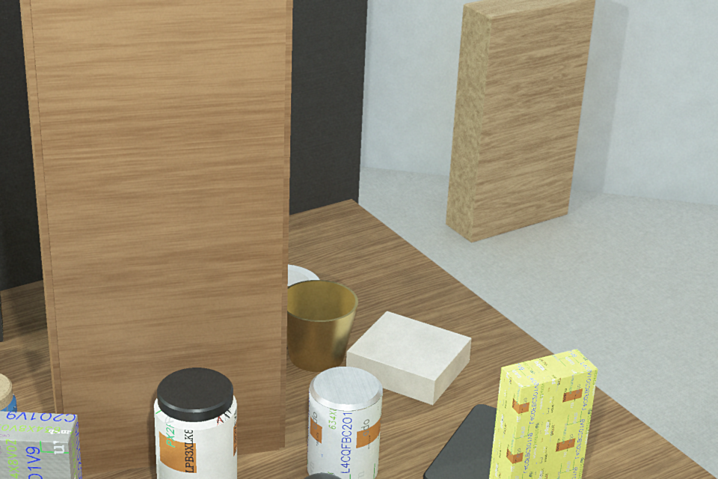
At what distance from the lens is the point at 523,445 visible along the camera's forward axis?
1325 mm

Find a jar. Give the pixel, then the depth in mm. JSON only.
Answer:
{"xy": [196, 426], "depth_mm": 1283}

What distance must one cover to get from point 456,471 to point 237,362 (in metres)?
0.256

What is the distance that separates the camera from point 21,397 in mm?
1526

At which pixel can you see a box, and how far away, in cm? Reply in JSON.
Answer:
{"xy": [410, 356], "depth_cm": 156.4}

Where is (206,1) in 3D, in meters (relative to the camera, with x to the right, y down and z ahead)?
(-0.134, -0.208, 1.199)

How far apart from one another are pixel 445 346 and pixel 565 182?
2.350m

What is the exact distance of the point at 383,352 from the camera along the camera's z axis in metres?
1.570

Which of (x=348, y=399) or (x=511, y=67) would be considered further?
(x=511, y=67)

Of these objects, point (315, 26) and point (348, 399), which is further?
point (315, 26)

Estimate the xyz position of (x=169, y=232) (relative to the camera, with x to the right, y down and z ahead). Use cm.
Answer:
(-18.0, -0.7, 130.1)

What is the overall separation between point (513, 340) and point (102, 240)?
584 millimetres

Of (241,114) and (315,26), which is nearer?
(241,114)

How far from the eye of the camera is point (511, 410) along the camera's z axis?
4.306 feet

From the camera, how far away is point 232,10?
47.59 inches

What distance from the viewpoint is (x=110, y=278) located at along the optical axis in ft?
4.294

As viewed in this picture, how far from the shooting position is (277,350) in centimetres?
139.9

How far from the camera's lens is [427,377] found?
1530mm

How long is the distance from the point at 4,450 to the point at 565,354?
535 mm
